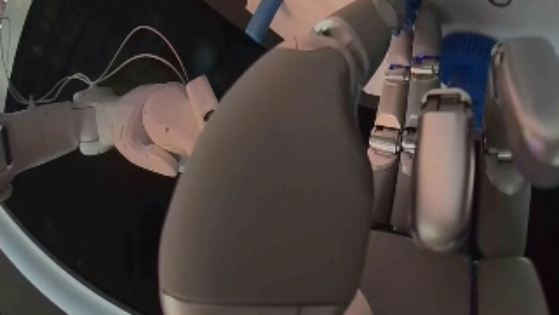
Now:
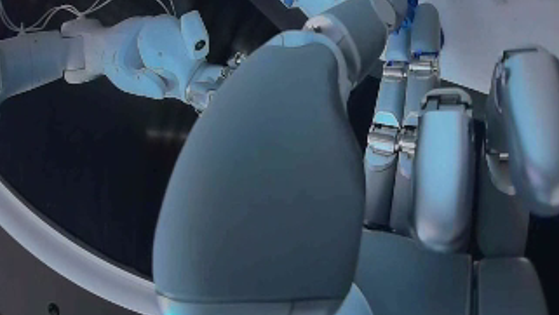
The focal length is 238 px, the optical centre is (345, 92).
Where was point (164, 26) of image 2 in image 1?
[171, 96]
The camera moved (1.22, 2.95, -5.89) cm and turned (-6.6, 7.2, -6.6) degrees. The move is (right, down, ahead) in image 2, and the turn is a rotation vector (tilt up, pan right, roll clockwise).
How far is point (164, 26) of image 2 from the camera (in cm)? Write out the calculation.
In image 1: (171, 96)
Lens distortion: too large to triangulate
Depth by eye ≈ 30.6 cm
